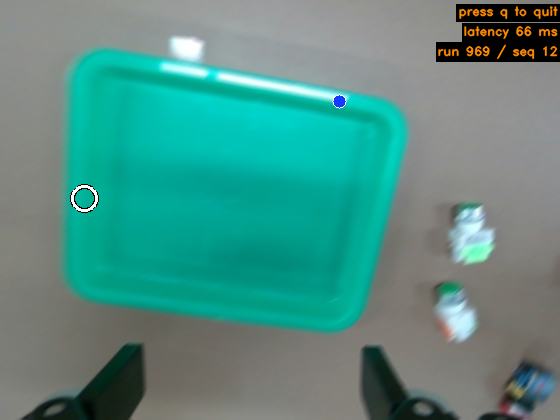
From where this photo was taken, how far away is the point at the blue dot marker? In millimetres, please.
~365 mm
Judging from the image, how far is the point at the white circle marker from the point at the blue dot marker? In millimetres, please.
~277 mm
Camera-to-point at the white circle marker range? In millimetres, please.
~378 mm
